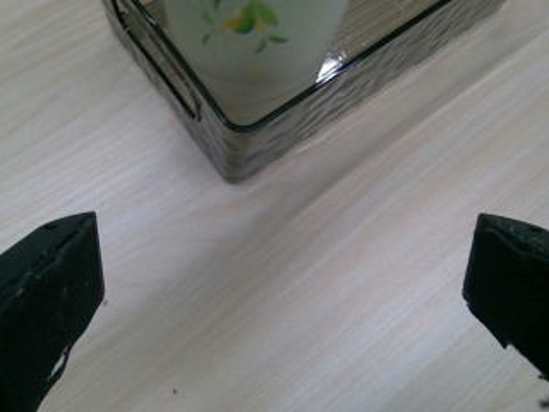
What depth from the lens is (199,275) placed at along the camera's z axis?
213mm

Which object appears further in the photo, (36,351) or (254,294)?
(254,294)

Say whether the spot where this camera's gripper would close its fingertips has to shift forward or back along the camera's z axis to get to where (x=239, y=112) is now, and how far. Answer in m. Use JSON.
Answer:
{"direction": "forward", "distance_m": 0.061}

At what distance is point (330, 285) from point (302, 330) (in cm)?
3.0

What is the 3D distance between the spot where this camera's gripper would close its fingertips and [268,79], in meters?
0.078

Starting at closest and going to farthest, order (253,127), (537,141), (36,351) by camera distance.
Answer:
(36,351), (253,127), (537,141)

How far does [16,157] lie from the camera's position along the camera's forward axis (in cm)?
21.8

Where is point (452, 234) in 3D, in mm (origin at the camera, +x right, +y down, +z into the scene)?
(111, 18, 240)

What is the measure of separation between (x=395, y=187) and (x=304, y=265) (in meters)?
0.079

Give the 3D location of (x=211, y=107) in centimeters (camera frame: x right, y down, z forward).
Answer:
(-2.8, -4.3, 16.3)

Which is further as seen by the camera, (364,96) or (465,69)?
(465,69)

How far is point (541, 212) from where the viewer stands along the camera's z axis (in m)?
0.252

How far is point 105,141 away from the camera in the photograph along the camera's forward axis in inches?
8.96

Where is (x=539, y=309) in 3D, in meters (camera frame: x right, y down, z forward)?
(0.050, 0.020, 0.073)

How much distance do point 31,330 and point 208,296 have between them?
0.152 m

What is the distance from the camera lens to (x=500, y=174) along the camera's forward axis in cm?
25.7

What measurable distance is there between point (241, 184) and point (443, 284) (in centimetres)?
13.6

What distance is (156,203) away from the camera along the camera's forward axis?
22.1cm

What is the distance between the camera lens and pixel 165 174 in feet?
0.745

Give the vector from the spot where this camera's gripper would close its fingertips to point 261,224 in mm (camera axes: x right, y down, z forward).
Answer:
(-10, 3, 113)

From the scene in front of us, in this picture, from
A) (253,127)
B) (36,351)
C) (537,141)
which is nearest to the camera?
(36,351)

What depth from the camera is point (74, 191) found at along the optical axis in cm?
21.7

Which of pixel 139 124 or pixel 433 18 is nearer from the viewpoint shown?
pixel 433 18

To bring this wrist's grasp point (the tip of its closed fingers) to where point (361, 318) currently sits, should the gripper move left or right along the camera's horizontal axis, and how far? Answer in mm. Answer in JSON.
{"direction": "right", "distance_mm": 48}

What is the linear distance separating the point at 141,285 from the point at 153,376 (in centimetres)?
4.9

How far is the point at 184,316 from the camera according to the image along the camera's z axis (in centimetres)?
20.6

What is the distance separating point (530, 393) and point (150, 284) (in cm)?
22.4
